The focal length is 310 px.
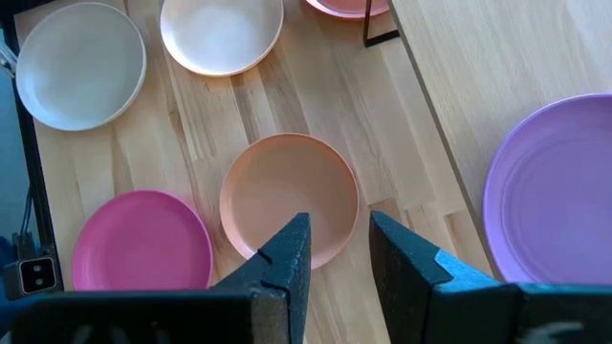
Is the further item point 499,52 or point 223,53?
point 223,53

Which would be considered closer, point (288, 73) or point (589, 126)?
point (589, 126)

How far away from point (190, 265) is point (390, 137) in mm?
329

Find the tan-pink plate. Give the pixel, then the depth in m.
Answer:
[286, 195], 0.432 m

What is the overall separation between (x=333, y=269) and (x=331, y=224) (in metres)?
0.06

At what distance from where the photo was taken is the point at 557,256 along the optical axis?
256 millimetres

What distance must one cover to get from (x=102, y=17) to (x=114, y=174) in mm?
251

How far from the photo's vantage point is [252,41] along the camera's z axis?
46.5cm

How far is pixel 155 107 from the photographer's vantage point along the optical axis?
46.6cm

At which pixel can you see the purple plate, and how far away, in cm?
(560,191), 26.2 cm

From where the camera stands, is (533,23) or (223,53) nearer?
(533,23)

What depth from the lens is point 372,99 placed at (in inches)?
17.38

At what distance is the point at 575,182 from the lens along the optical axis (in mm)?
262

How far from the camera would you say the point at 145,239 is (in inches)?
17.21

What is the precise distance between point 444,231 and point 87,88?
570mm

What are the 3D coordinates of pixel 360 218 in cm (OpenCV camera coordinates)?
(6.7, 6.2, 42.1)

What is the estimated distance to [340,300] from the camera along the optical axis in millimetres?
409

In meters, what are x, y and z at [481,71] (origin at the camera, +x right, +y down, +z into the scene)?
(0.158, -0.095, 0.286)

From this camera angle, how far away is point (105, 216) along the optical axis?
42.8cm
